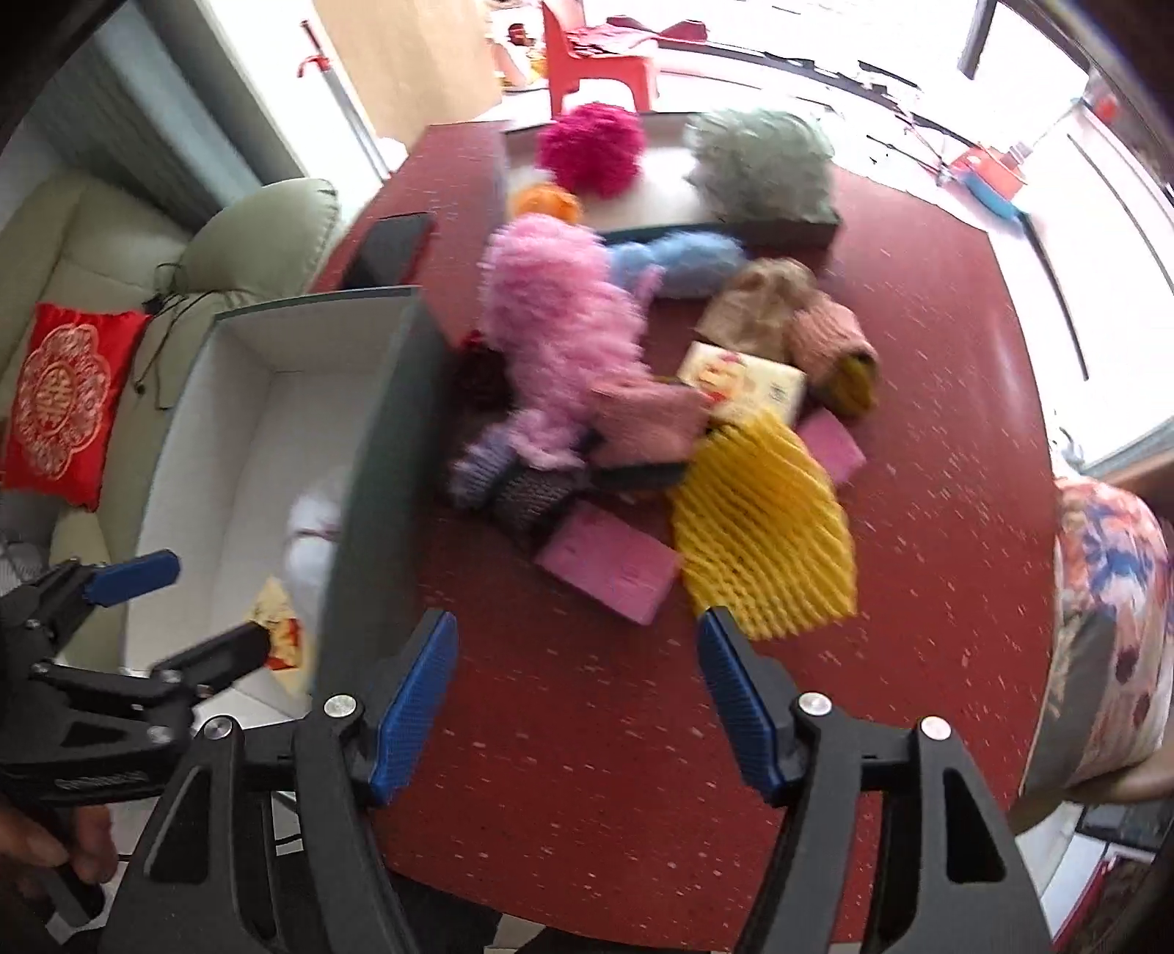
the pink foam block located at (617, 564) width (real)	1.7 inches.
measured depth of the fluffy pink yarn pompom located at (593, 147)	11.3 inches.
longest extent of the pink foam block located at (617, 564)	2.7 inches.
